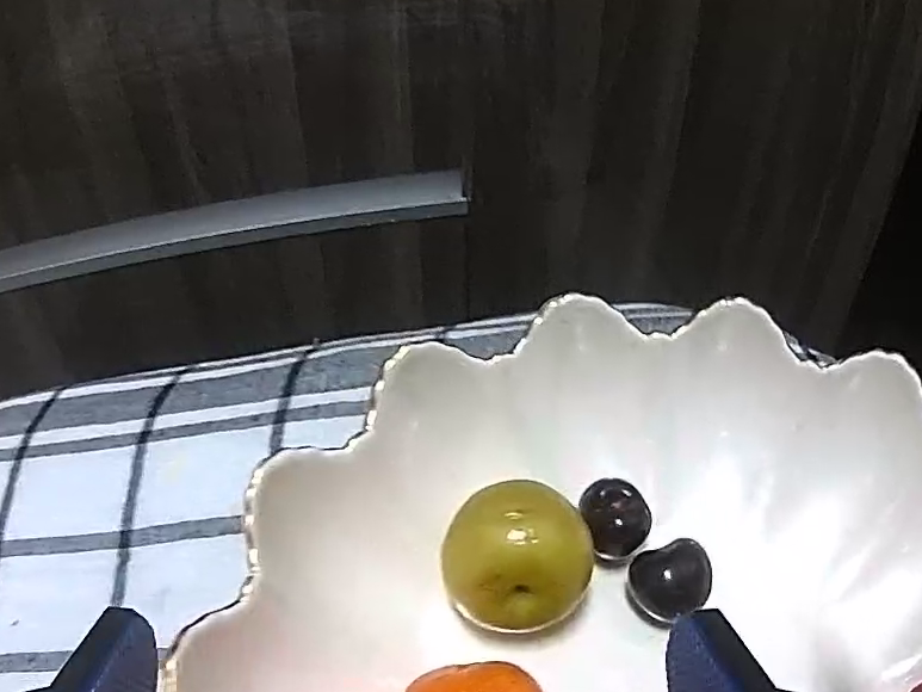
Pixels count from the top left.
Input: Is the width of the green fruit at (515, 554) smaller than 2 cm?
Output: no
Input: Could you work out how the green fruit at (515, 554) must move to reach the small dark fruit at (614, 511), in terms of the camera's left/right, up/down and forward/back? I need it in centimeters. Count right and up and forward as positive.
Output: [+3.8, +0.9, +2.6]
